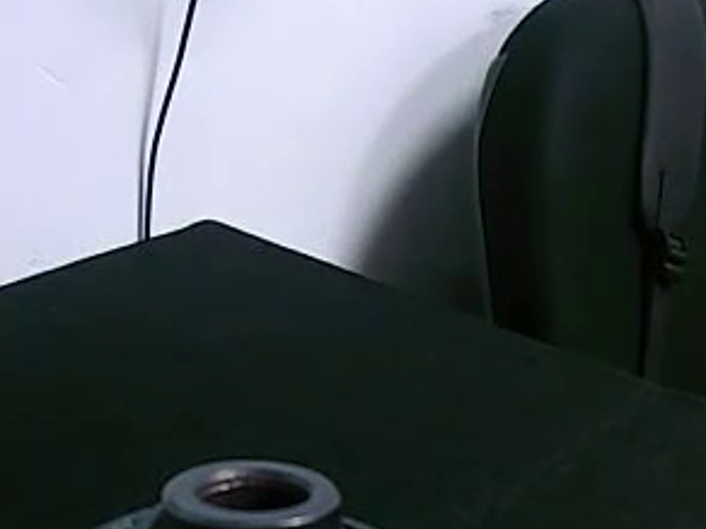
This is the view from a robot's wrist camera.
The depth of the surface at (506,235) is 26.8 in.
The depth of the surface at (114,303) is 22.1 in.
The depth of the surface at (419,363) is 19.9 in.
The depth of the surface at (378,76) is 29.1 in.
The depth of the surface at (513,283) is 27.0 in.
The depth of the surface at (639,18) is 28.1 in.
